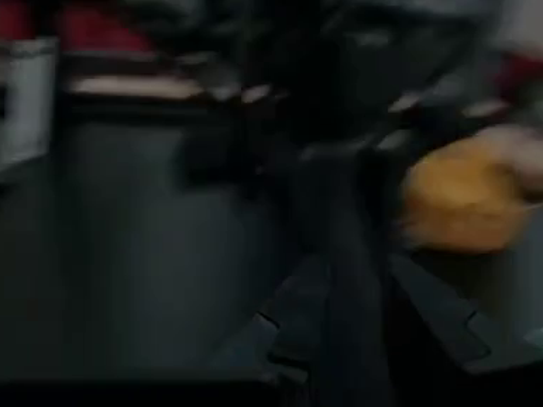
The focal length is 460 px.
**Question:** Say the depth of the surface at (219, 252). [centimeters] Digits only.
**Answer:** 42.0

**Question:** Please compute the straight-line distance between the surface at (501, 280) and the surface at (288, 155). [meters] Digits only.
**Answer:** 0.285

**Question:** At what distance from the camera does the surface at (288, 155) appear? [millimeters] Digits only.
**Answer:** 264

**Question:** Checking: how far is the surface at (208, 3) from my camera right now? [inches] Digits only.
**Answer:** 40.0

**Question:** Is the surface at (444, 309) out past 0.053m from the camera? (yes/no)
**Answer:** yes

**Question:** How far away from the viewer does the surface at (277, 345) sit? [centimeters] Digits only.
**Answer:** 6.4

